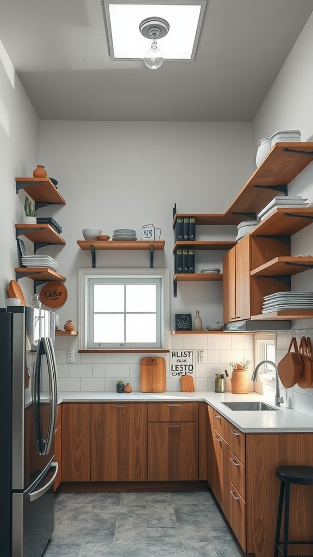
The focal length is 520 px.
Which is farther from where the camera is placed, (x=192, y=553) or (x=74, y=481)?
(x=74, y=481)

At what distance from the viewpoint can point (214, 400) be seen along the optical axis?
4.19m

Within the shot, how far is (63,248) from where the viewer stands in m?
4.89

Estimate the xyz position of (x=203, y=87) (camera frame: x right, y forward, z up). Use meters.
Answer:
(0.39, 4.32, 1.57)

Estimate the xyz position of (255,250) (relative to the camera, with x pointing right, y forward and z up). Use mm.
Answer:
(681, 3596, 192)

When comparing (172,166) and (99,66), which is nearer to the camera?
(99,66)

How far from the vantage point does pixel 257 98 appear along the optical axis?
4.48 m

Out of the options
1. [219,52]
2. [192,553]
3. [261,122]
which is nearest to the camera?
[192,553]

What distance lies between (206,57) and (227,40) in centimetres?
26

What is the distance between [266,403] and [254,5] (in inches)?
109

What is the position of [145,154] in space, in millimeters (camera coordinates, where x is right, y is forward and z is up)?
(-106, 4988, 1177)

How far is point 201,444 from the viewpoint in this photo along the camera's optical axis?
4246mm

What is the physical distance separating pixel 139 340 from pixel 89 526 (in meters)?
1.76

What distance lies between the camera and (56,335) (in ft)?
15.5

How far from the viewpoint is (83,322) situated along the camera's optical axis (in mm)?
4805

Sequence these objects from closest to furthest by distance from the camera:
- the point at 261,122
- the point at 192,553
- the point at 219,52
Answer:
the point at 192,553 → the point at 219,52 → the point at 261,122

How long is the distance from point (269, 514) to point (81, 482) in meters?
1.94

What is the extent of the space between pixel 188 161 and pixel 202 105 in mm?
550

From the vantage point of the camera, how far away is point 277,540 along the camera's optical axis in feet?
9.14

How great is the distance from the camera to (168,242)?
492cm

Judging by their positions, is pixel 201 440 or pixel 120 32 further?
pixel 201 440

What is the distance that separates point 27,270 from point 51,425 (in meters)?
1.40

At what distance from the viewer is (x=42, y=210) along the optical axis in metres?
4.91
